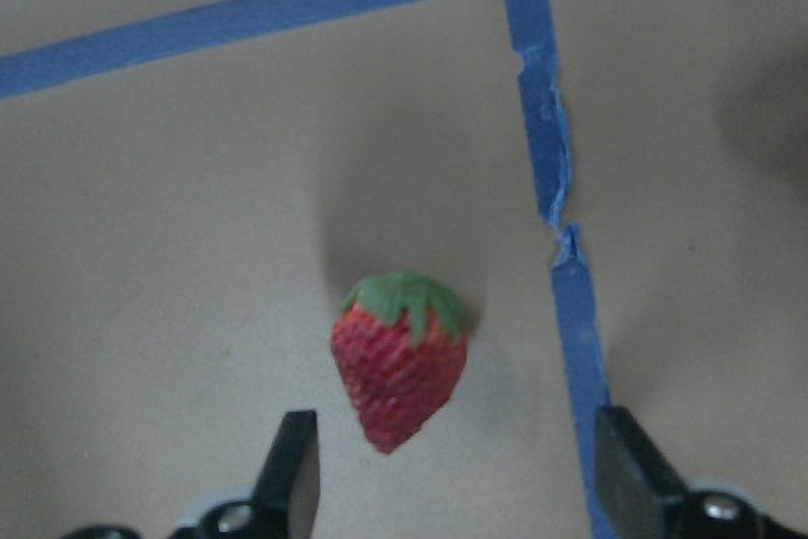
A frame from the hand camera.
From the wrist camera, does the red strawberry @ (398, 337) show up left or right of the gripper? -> For the red strawberry @ (398, 337), it's left.
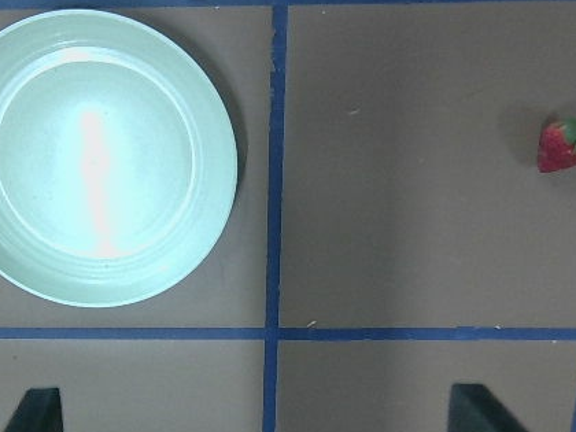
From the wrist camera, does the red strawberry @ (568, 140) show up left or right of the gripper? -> For the red strawberry @ (568, 140), it's right.
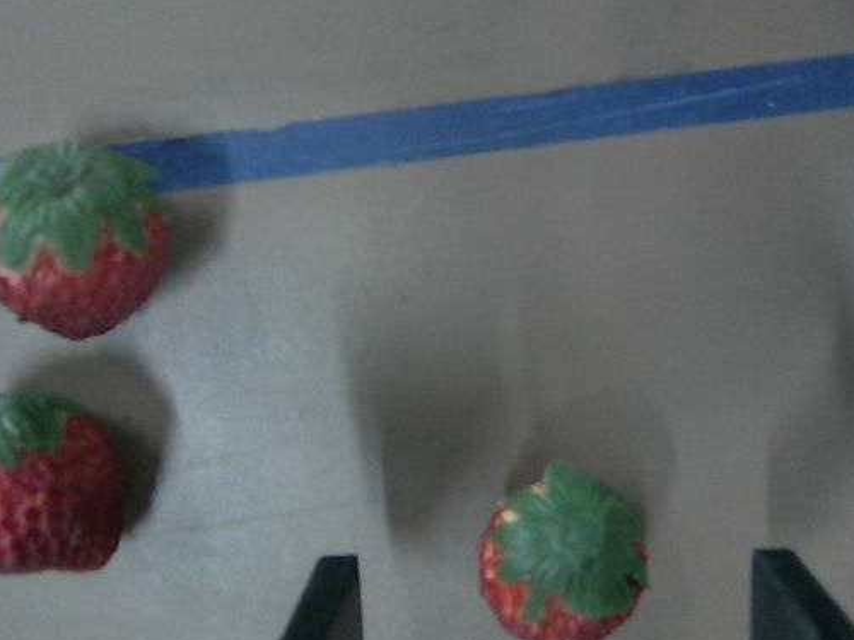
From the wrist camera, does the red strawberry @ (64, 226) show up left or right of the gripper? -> For the red strawberry @ (64, 226), it's left.
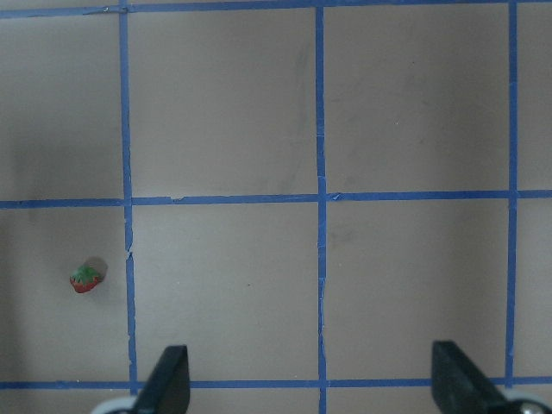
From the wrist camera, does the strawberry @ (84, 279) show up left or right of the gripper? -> For the strawberry @ (84, 279), it's left.
